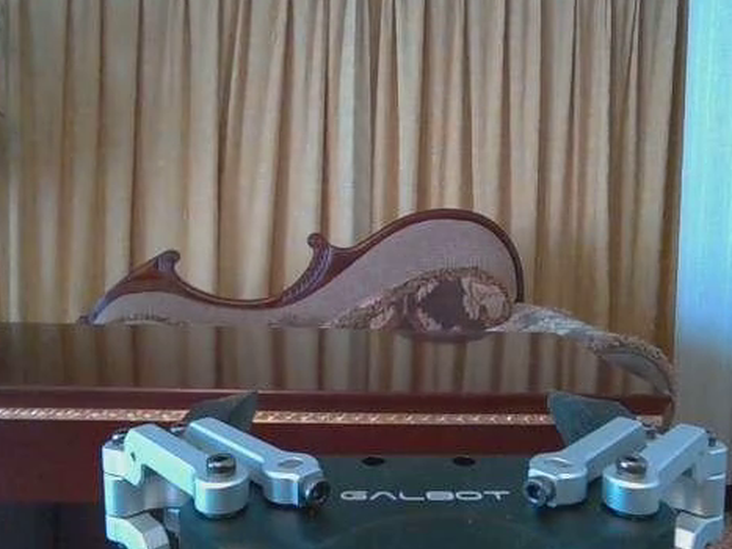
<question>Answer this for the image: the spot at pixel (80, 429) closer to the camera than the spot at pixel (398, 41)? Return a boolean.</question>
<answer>True</answer>
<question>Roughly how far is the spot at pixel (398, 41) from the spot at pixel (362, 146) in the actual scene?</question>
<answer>1.7 ft</answer>
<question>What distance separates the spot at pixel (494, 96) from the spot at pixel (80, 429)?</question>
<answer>8.5 ft</answer>
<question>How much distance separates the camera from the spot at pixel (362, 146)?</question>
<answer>9.4 ft</answer>
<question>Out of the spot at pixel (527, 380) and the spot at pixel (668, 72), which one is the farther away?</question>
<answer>The spot at pixel (668, 72)</answer>
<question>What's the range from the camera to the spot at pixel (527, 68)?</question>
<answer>9.6 ft</answer>
